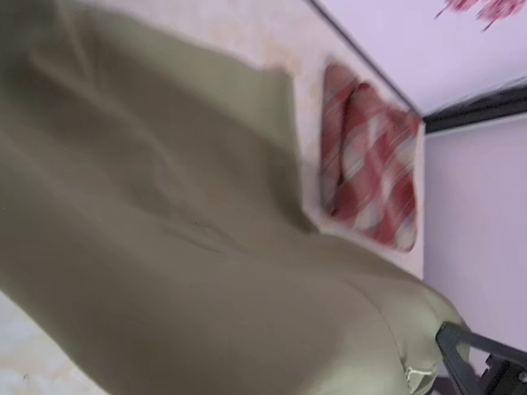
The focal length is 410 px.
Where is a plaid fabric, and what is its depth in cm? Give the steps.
Position in the image: (366, 129)
Edge pixels: (367, 236), (371, 86)
Apparent size = sqrt((371 - 367)**2 + (236 - 86)**2) = 150 px
Physical size ~ 20.5 cm
Distance from the camera = focal length * physical size / apparent size = 410 * 20.5 / 150 = 56.0 cm
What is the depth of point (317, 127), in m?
0.562
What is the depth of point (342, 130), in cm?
57.1
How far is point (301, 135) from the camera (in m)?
0.534
